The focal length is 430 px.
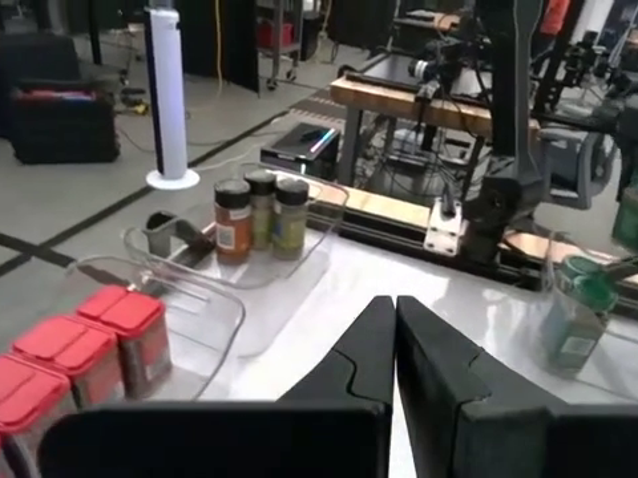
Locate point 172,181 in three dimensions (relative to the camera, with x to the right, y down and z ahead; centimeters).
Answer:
(-88.5, -35.0, 270.2)

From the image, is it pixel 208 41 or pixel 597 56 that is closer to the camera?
pixel 597 56

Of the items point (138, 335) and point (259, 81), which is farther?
point (259, 81)

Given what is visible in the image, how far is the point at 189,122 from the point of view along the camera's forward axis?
3.56 metres

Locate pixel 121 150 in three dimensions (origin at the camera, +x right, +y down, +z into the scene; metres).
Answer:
(-1.323, -0.595, 3.023)

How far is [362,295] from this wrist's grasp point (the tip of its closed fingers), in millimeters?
463

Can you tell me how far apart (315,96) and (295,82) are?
49.4 cm

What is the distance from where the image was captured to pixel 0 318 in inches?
64.74

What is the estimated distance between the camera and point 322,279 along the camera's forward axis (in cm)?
58.8

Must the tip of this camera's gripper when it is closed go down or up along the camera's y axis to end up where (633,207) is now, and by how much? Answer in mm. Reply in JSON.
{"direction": "up", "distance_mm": 56}

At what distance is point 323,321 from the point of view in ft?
1.69

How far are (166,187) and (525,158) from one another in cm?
238.7

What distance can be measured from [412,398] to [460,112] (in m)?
1.61

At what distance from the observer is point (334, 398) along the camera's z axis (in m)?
0.06

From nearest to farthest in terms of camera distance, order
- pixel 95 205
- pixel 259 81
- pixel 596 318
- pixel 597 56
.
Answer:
pixel 596 318
pixel 597 56
pixel 95 205
pixel 259 81

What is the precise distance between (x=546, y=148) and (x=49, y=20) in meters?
4.21

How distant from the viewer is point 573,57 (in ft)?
5.88

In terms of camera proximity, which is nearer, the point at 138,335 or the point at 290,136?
the point at 138,335

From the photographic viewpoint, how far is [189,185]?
8.825ft

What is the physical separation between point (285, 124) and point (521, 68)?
3.36 meters

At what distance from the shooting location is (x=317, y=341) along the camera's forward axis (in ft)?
1.60

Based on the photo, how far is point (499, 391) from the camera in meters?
0.06

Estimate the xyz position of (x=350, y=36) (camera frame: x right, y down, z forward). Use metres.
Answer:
(0.364, -2.330, 4.941)

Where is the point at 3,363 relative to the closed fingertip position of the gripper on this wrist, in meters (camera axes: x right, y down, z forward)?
(-0.247, 0.070, 0.221)

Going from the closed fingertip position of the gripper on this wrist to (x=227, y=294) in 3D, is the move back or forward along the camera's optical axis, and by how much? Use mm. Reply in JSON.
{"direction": "forward", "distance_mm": 288}

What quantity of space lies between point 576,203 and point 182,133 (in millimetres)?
2092

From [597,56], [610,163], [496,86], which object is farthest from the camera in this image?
[610,163]
